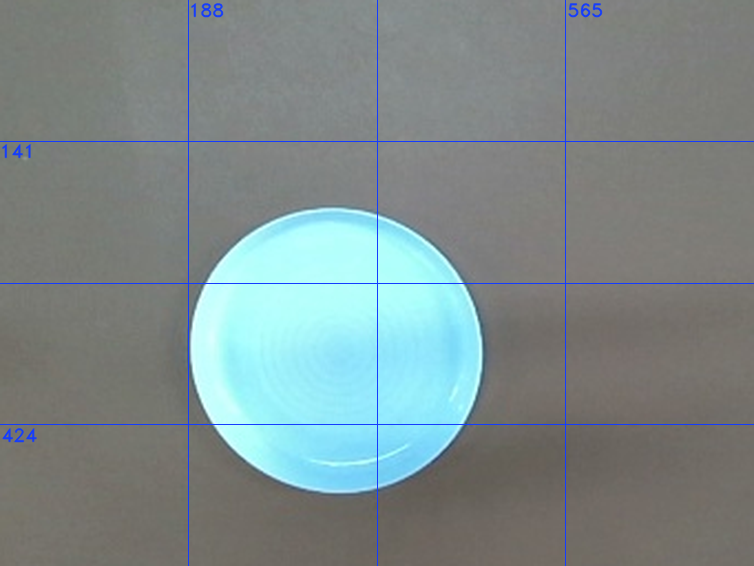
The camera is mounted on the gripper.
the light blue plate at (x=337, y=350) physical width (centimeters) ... 18.6
